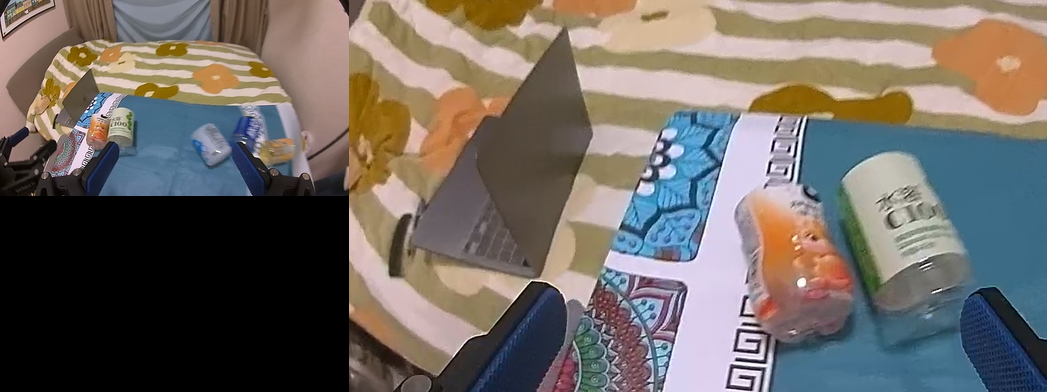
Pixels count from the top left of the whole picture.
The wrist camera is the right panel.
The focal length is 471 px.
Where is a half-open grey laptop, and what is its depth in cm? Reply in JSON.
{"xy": [519, 176], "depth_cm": 50.5}
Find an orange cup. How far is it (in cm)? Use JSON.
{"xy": [794, 267], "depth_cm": 24.9}
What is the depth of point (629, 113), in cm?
76.5
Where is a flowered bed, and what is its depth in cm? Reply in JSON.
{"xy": [847, 24], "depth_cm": 88.8}
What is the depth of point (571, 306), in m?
0.27
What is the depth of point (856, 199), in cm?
29.1
